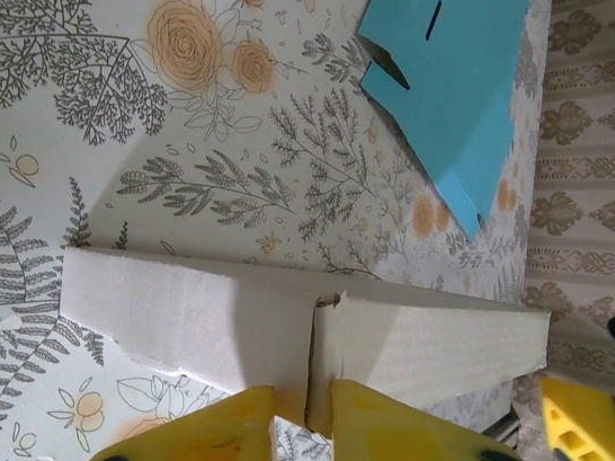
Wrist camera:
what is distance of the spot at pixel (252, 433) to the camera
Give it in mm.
About 69 millimetres from the camera.

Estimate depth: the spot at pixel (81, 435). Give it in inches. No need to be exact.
The camera is 7 inches from the spot at pixel (81, 435).

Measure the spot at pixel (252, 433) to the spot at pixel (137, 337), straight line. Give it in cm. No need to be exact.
8 centimetres

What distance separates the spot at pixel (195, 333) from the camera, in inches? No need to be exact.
Estimated at 4 inches.

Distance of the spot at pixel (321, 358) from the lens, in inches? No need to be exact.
The camera is 3 inches from the spot at pixel (321, 358).

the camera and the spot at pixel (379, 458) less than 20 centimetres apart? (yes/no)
Yes.

